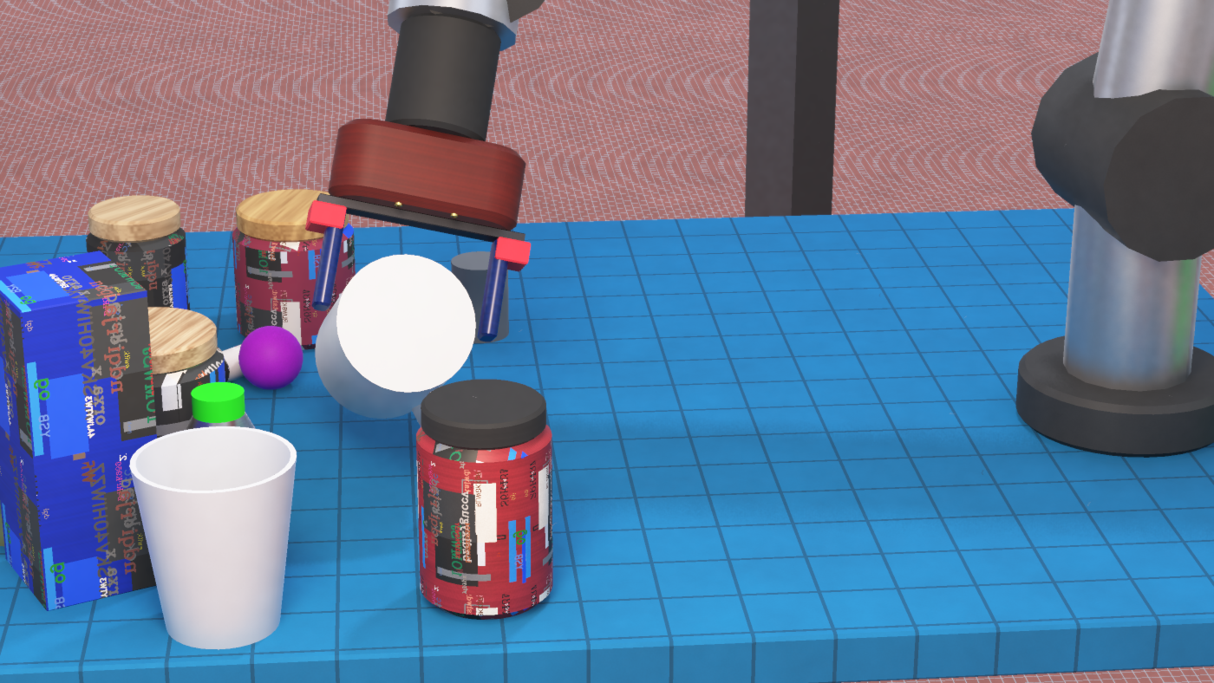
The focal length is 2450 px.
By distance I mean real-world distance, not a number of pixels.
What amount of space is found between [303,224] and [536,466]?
1.410 ft

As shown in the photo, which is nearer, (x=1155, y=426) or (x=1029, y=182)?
(x=1155, y=426)

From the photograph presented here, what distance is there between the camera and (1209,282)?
11.989 feet

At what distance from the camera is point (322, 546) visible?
1.419m

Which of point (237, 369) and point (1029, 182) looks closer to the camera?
point (237, 369)

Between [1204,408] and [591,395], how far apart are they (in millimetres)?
397

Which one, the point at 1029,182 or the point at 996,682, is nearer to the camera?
the point at 996,682

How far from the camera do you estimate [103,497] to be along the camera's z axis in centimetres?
133.7

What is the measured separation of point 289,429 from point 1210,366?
0.598 m

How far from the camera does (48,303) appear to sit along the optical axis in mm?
1289

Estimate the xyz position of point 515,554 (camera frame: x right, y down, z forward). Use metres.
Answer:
(-0.049, 0.115, 1.319)

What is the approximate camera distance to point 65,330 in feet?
4.248

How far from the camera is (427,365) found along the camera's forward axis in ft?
4.635

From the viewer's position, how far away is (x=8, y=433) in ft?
4.413

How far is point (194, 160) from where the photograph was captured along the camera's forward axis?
4220mm

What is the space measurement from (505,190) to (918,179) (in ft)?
8.939

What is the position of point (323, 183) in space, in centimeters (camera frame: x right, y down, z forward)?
(-47.4, -26.5, 410.1)
